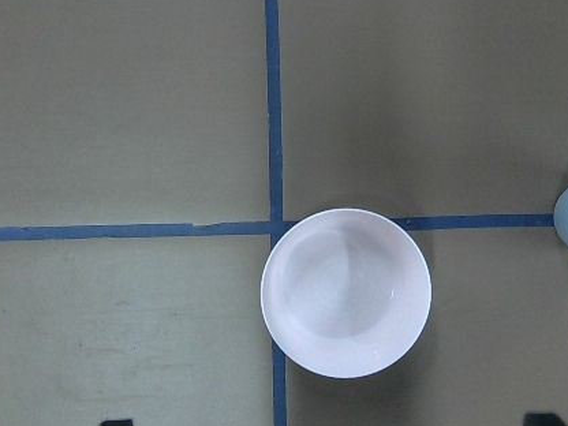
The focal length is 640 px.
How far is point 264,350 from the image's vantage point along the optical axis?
0.489 m

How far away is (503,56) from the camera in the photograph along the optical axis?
46.7 centimetres

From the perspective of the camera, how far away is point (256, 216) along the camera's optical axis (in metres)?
0.479

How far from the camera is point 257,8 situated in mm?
460

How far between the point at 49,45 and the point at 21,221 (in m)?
0.131

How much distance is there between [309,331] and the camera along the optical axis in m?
0.482

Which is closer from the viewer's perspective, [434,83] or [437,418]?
[434,83]

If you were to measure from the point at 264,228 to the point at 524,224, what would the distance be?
19.7 centimetres

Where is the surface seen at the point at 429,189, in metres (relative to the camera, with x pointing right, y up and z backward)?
(0.109, 0.018, -0.479)

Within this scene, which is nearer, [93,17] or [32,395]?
[93,17]

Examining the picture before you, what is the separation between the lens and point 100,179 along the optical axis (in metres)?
0.472

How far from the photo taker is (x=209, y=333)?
0.486m

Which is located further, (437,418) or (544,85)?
(437,418)

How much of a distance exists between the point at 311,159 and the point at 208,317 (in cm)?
14.3

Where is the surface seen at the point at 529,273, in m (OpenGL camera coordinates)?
(0.187, -0.046, -0.489)

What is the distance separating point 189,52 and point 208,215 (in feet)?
0.393

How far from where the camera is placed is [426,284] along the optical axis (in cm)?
45.0

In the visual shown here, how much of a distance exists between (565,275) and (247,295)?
0.243m

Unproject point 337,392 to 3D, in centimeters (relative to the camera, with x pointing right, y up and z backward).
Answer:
(4.2, -13.9, -49.7)

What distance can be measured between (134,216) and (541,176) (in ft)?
1.004

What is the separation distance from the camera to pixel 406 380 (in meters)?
0.497
